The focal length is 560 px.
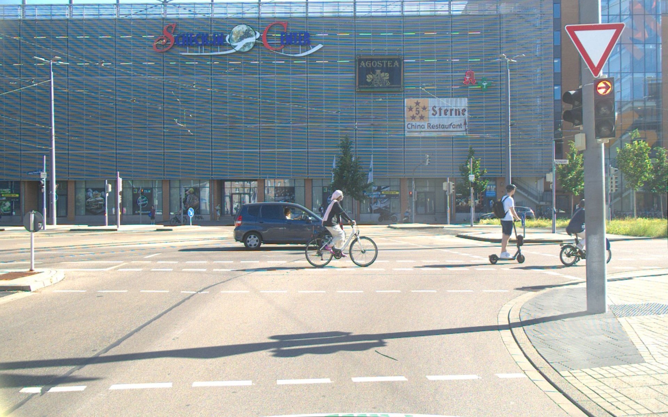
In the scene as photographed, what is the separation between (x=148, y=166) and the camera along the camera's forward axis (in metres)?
62.8

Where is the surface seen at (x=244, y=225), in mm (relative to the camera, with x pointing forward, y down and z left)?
(18291, 632, 3103)

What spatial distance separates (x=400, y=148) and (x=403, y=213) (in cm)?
687

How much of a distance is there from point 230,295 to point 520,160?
5841 centimetres

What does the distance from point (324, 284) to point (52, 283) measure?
5.01 meters

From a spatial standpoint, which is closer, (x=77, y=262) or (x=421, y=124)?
(x=77, y=262)

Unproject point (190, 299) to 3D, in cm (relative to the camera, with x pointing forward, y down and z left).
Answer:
(918, 147, 244)

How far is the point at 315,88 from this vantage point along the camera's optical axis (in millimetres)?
62508

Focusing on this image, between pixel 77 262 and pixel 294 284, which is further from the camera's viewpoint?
pixel 77 262

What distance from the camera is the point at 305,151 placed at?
62742mm

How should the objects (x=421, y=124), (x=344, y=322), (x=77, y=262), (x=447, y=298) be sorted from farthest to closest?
(x=421, y=124) → (x=77, y=262) → (x=447, y=298) → (x=344, y=322)

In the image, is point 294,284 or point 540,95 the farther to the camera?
point 540,95

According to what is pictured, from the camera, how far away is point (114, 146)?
6293 centimetres

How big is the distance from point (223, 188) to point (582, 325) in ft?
199

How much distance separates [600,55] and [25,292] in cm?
972

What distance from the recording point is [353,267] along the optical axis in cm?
1368

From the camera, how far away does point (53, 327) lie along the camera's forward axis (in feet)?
22.5

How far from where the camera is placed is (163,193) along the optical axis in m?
63.4

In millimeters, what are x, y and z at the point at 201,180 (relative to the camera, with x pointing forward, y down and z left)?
(63575, -2616, 15605)

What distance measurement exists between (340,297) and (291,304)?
108cm

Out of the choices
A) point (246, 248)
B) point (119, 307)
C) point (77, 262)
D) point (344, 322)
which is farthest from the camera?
point (246, 248)

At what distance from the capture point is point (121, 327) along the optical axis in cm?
702

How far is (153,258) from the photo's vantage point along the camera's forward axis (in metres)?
15.6
